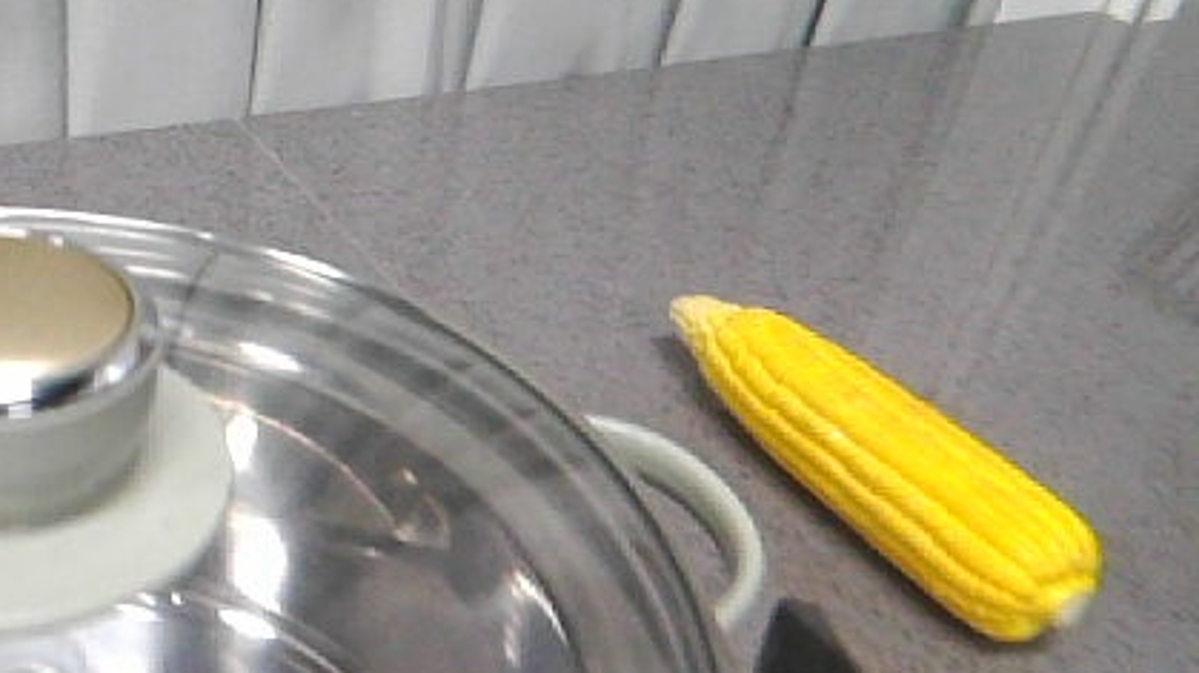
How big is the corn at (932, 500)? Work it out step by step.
Actual span ≈ 18.5 cm
Edges: (673, 305), (1080, 611)
Span in the image = √((1080 − 673)² + (611 − 305)²) = 509 px
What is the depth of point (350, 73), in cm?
71.1
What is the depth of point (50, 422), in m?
0.184
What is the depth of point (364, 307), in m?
0.303
